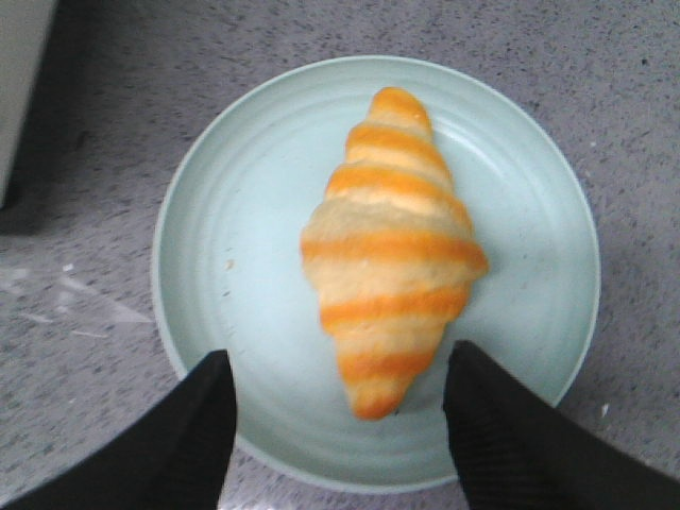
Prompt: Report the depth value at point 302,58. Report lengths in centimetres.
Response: 30.4 centimetres

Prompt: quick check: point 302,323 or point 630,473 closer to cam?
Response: point 630,473

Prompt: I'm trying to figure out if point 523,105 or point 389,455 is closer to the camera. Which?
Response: point 389,455

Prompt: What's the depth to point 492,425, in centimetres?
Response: 8.7 centimetres

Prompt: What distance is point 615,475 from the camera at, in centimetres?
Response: 6.6 centimetres

